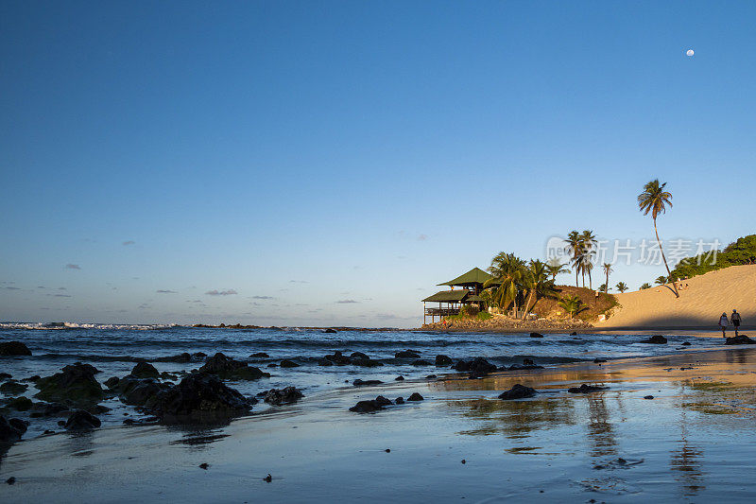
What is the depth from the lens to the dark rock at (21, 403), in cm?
805.5
